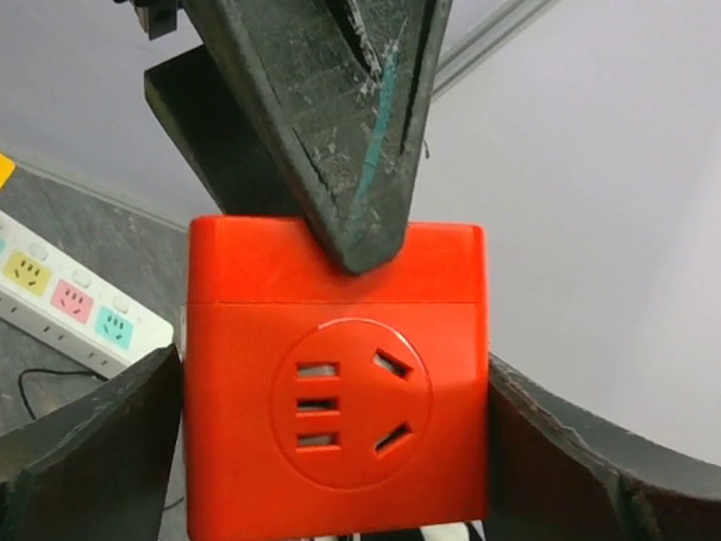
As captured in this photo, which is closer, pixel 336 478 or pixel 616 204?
pixel 336 478

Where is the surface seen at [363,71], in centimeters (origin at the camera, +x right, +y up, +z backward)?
(0.0, 3.6, -11.2)

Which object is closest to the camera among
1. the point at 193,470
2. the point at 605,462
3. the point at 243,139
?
the point at 605,462

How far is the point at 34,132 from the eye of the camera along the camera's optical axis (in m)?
0.644

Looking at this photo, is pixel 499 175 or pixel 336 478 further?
pixel 499 175

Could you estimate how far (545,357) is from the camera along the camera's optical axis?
0.668 metres

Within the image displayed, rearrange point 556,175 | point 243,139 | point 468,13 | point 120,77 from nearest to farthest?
point 243,139
point 120,77
point 556,175
point 468,13

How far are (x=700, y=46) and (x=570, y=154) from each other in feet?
0.539

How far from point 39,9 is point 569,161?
57.2cm

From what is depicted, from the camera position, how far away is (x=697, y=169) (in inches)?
25.08

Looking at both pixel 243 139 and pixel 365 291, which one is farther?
pixel 243 139

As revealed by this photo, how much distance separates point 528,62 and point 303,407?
74.7cm

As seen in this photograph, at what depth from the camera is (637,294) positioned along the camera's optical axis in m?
0.637

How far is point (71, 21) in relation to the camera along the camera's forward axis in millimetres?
570

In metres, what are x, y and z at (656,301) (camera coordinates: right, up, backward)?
(0.299, -0.032, -0.627)

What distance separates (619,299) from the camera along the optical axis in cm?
64.5

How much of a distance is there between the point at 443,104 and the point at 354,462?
2.495 ft

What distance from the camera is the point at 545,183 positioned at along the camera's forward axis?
28.21 inches

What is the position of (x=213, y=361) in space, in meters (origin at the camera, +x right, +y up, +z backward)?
(-0.026, -0.016, -0.105)

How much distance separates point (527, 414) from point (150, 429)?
0.065 m

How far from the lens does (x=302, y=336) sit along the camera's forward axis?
4.29 inches

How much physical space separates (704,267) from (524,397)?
592 millimetres

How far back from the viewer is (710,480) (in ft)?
0.231
